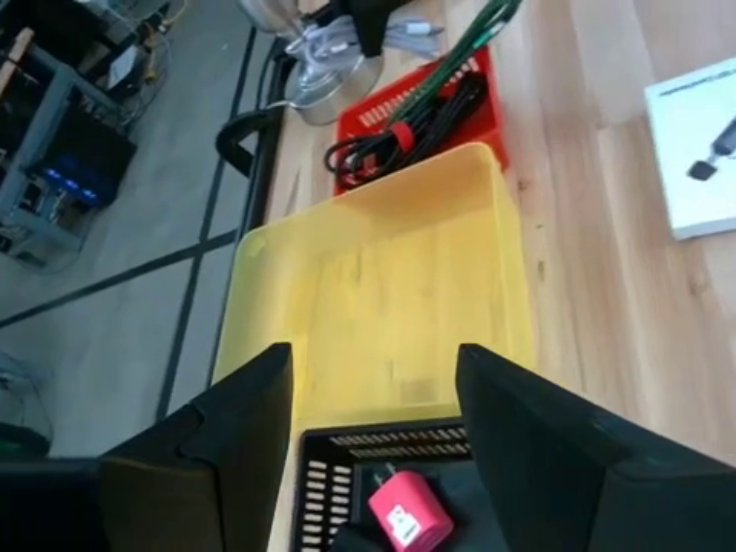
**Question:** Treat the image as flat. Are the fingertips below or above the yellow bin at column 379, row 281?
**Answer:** below

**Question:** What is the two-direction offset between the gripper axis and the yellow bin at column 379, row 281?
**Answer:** right by 3.0 cm, down by 9.6 cm

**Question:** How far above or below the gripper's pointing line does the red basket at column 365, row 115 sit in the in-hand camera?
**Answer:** up by 4.2 cm

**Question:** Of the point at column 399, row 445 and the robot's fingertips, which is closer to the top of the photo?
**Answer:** the robot's fingertips

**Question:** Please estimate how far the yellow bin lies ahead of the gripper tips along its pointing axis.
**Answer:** 32.0 cm

